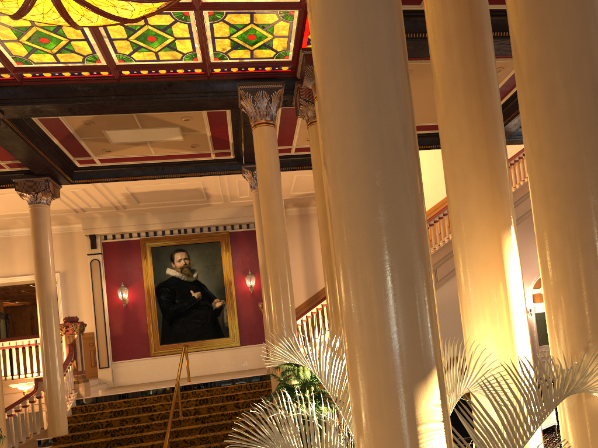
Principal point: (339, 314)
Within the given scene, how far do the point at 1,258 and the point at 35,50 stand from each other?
994cm

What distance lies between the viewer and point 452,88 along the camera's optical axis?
2.74 m

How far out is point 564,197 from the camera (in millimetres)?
1888

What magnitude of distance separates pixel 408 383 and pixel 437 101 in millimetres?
1879

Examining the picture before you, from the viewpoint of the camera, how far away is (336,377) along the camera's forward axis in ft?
7.29

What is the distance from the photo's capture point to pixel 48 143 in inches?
350

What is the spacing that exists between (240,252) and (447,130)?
12974 millimetres

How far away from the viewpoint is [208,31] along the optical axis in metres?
6.40

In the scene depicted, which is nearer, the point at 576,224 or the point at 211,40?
the point at 576,224

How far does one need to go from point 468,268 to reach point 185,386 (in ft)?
30.9

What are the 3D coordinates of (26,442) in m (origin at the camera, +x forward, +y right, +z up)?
(9.50, -5.81, -2.40)

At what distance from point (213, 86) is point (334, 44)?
6507 mm

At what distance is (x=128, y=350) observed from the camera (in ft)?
47.6

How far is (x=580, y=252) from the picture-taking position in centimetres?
186

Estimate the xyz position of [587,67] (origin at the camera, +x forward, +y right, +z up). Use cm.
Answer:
(187, 90, 91)

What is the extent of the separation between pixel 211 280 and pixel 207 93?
26.4 feet

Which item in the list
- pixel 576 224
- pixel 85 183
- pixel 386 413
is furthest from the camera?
pixel 85 183

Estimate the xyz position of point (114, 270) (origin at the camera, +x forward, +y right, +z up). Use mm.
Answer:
(14585, -6459, 1248)

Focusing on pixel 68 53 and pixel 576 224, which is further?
pixel 68 53

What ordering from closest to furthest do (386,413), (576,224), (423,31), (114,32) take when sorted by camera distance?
(386,413) → (576,224) → (114,32) → (423,31)

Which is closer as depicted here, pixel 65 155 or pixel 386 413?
pixel 386 413

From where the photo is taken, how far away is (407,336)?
1682 millimetres

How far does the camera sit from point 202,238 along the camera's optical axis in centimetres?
1500
